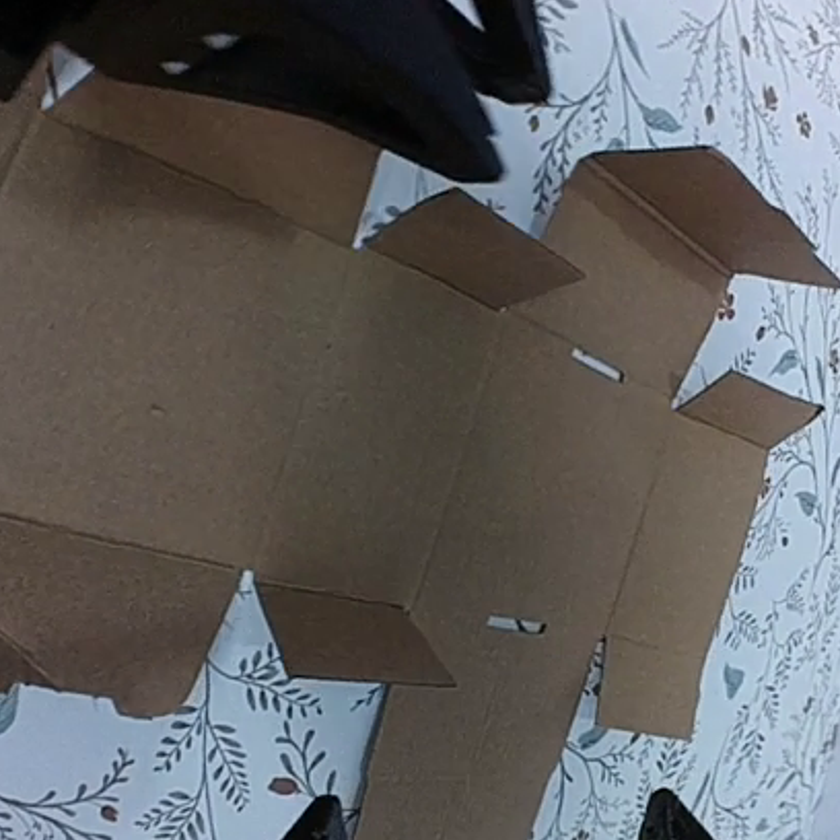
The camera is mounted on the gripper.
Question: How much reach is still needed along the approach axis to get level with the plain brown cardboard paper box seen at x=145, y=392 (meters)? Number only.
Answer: 0.101

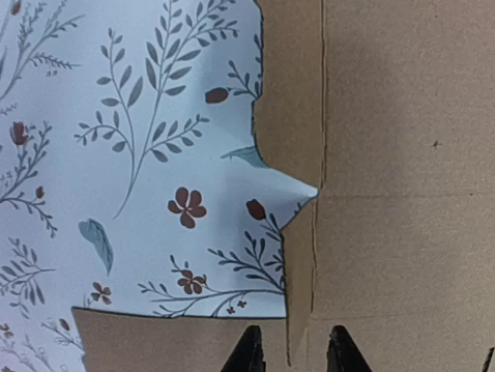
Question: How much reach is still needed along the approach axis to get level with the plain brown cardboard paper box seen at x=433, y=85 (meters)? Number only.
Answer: 0.079

